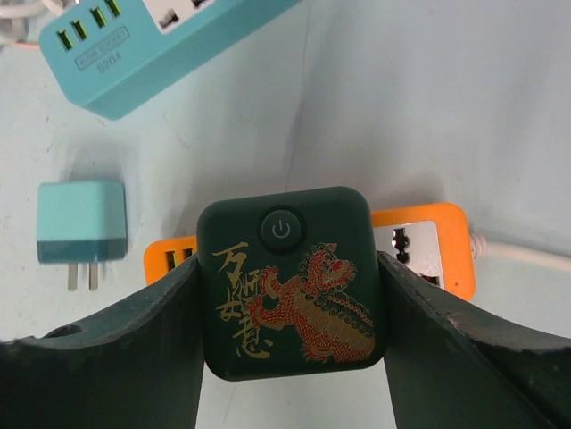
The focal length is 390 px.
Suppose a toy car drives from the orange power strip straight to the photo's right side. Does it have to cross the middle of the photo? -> Yes
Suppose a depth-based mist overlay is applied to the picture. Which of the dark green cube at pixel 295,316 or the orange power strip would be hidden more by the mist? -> The orange power strip
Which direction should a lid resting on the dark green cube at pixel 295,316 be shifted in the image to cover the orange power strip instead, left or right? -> Left
